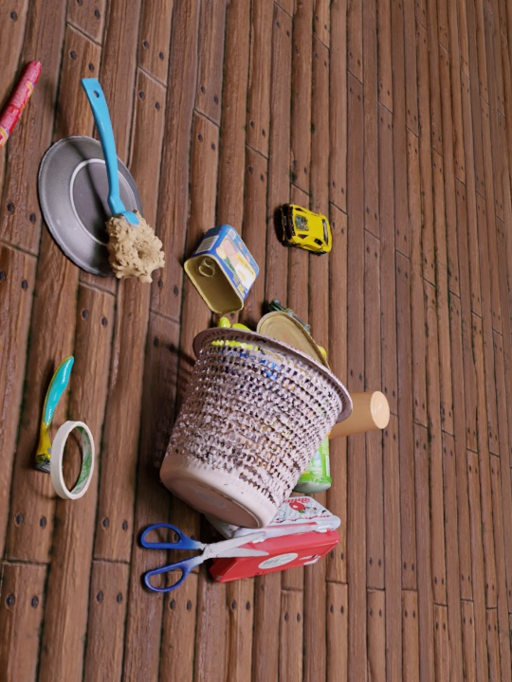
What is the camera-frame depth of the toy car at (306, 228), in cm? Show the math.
Opposite edges: (279, 233), (332, 233)
Physical size parallel to the image plane ≈ 8.8 cm
Size in the image = 332 − 279 = 53 px
Focal length ≈ 870 px
Distance = focal length × physical size / size in the image = 870 × 8.8 / 53 = 144.5 cm
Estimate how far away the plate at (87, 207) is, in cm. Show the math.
Opposite edges: (90, 137), (90, 273)
Physical size parallel to the image plane ≈ 17.0 cm
Size in the image = 273 − 137 = 136 px
Distance = focal length × physical size / size in the image = 870 × 17.0 / 136 = 108.8 cm
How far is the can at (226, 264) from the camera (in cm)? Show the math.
Opposite edges: (200, 240), (243, 306)
Physical size parallel to the image plane ≈ 11.2 cm
Size in the image = √((243 − 200)² + (306 − 240)²) = 79 px
Distance = focal length × physical size / size in the image = 870 × 11.2 / 79 = 123.3 cm
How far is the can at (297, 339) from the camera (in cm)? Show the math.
Opposite edges: (257, 322), (327, 360)
Physical size parallel to the image plane ≈ 11.9 cm
Size in the image = √((327 − 257)² + (360 − 322)²) = 80 px
Distance = focal length × physical size / size in the image = 870 × 11.9 / 80 = 129.4 cm
